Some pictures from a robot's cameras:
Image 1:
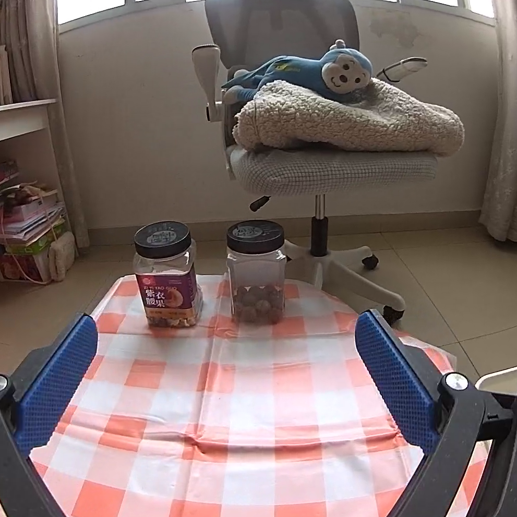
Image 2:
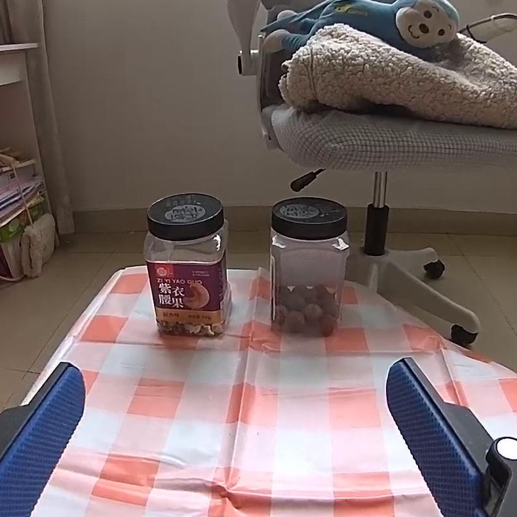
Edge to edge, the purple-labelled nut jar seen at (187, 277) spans 97 mm.
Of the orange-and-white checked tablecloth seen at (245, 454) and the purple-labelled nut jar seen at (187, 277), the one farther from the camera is the purple-labelled nut jar.
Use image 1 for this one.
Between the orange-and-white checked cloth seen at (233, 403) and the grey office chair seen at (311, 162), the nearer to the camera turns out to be the orange-and-white checked cloth.
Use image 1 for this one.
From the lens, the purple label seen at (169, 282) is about 504 mm away.
